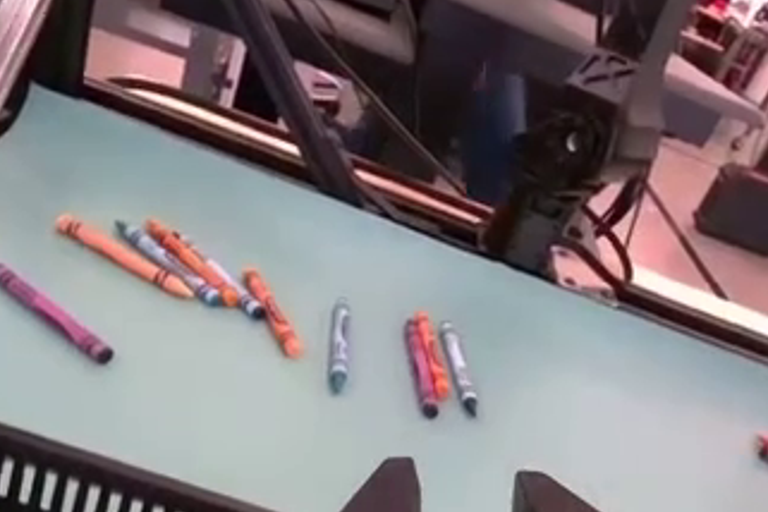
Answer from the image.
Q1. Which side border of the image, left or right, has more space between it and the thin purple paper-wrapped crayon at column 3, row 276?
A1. Right.

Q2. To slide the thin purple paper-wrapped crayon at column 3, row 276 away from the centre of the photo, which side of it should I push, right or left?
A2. Right.

